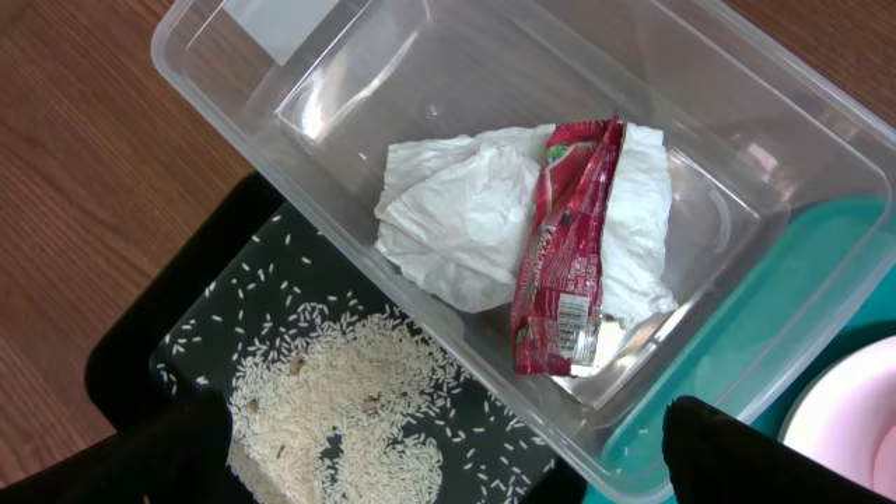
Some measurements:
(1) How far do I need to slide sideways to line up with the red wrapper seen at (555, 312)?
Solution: The side-to-side move that centers the gripper on the red wrapper seen at (555, 312) is 5.6 centimetres right.
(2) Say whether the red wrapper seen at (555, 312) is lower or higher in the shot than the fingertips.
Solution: In the shot, the red wrapper seen at (555, 312) appears higher than the fingertips.
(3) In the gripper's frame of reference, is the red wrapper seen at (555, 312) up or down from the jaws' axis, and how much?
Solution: In gripper coordinates, the vertical correction needed to align with the red wrapper seen at (555, 312) is 6.1 centimetres down.
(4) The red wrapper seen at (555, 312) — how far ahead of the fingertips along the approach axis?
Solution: Depth-wise, along the approach, the red wrapper seen at (555, 312) lies in front of the fingers by 13.0 centimetres.
